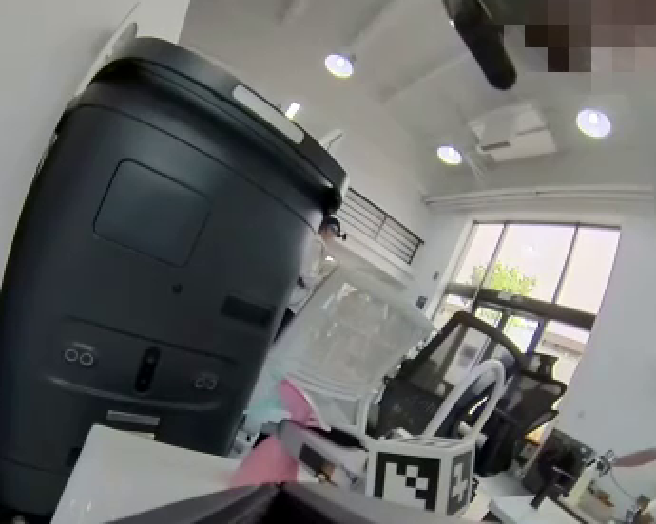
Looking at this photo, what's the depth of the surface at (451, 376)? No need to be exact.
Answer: 1.0 metres
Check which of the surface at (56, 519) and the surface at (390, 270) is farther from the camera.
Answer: The surface at (390, 270)
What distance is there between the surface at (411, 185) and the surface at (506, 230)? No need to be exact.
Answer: 2.3 metres
